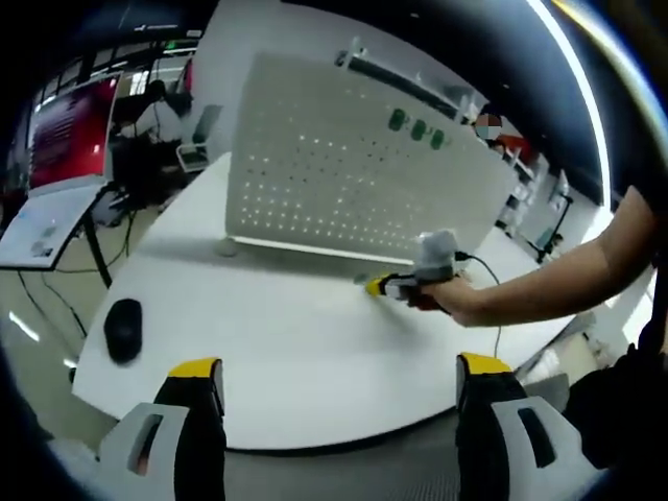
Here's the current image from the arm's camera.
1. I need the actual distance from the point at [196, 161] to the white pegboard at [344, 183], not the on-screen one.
Roughly 180.1 centimeters
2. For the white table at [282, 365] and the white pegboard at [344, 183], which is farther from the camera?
The white pegboard
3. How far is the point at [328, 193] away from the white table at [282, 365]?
Roughly 31.0 centimeters
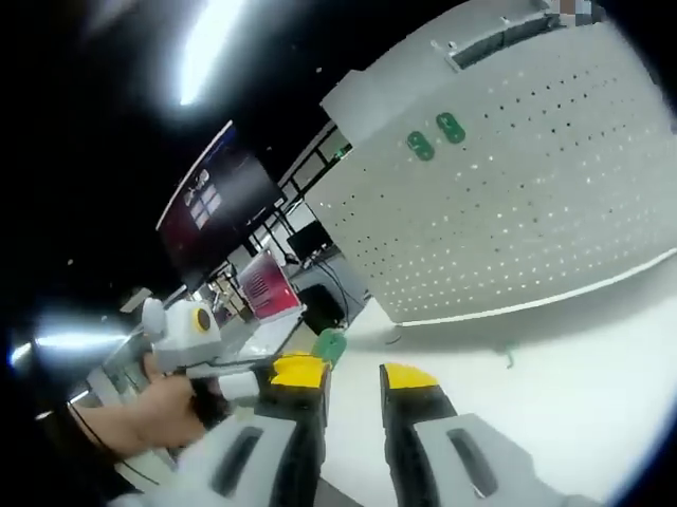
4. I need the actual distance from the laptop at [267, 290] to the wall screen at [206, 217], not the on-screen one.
Roughly 35.7 centimeters
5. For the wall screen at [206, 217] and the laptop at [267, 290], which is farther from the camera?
The laptop
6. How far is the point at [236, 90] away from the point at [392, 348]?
Roughly 268.1 centimeters
